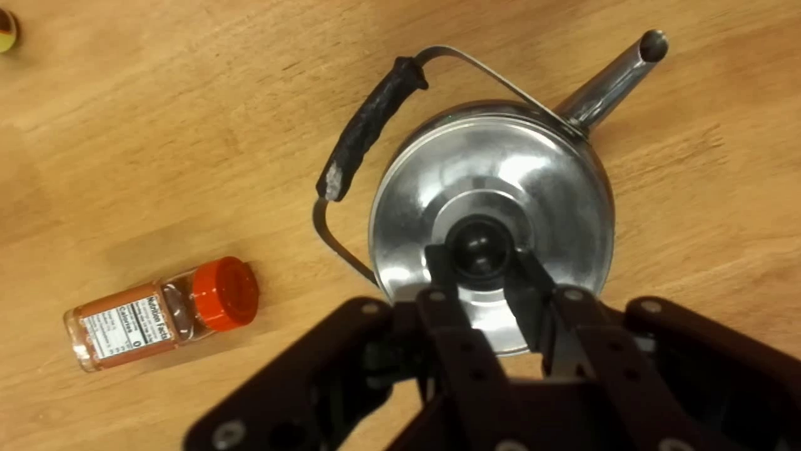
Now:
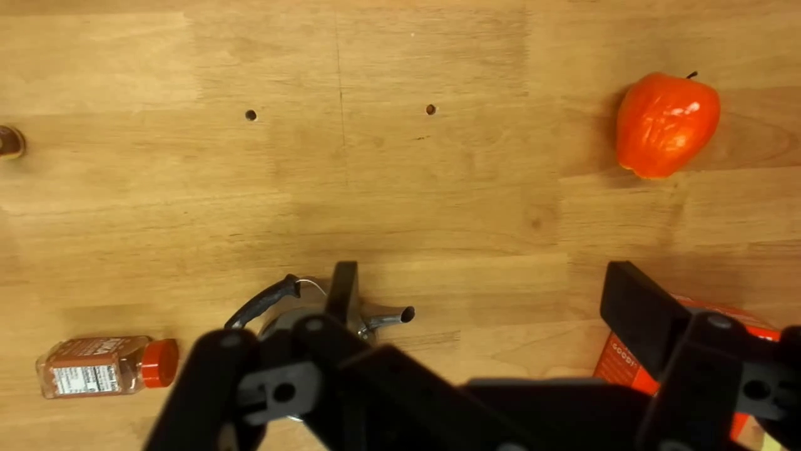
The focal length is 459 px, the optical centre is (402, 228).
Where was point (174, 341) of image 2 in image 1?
[246, 263]
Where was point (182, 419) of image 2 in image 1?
on the gripper
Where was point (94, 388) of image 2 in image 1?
[139, 341]
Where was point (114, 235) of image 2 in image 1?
[139, 120]
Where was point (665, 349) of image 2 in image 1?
on the gripper
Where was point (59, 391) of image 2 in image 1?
[97, 354]
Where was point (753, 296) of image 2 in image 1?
out of view
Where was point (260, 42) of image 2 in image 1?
out of view
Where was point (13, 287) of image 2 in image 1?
[45, 234]
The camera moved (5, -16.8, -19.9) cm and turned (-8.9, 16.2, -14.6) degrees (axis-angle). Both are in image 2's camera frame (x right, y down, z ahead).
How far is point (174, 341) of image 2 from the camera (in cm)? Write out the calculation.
In image 1: (246, 263)
Lens distortion: small
Corrected for the turn = (246, 263) rotated by (8.9, -16.2, 14.6) degrees = (85, 126)
Parallax in y = 126 - 341 = -215 px
Pixels from centre = 126 - 228 = -102 px
Depth = (focal length * move down - pixels from centre * move ahead) / parallax = (459 * (-16.8) - (-102) * (-19.9)) / (-215) = (-7711.2 - 2029.8) / (-215) = -9741 / (-215) = 45.3 cm
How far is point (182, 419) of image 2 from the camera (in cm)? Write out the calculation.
In image 1: it moves with the camera, so can't triangulate
Estimated depth ~ 8.2 cm
